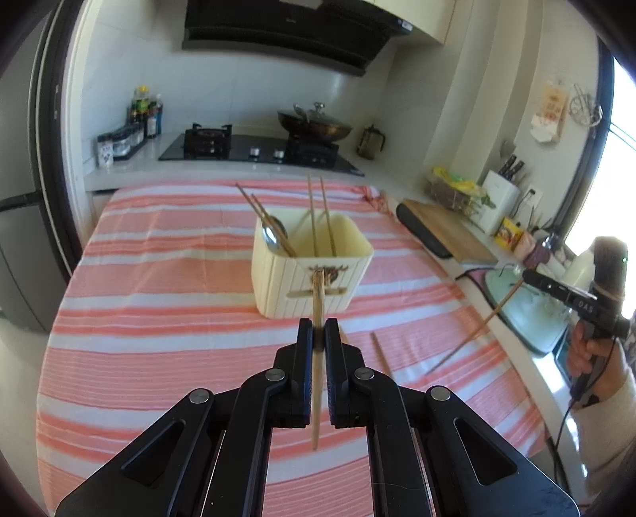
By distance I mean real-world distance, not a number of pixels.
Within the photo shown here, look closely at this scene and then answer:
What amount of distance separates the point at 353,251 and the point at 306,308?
0.392 feet

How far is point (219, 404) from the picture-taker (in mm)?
62

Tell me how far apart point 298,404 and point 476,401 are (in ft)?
1.414

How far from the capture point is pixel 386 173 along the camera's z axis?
107.2cm

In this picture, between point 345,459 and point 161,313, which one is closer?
point 345,459

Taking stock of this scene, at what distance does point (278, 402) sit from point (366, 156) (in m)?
1.336

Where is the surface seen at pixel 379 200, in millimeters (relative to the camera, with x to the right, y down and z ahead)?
(219, -219, 815)

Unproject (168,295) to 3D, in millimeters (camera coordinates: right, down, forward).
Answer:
(-235, 51, 340)

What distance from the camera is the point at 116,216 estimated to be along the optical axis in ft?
1.474

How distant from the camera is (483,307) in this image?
0.468 m

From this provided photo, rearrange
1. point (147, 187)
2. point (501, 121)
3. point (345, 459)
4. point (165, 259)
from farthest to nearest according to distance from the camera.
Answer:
point (501, 121) > point (147, 187) > point (165, 259) > point (345, 459)

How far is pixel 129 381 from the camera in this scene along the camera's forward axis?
0.721 ft

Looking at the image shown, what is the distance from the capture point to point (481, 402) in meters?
0.312

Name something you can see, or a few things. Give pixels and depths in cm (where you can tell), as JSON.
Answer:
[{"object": "cream ribbed utensil holder", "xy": [314, 265], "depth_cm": 31.5}, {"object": "light wooden chopstick", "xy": [317, 358]}, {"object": "metal spoon", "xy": [271, 236]}]

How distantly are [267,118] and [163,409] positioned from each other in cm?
123.4

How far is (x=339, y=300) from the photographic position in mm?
387

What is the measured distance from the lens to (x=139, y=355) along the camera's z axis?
9.94 inches

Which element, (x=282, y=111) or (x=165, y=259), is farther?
(x=282, y=111)
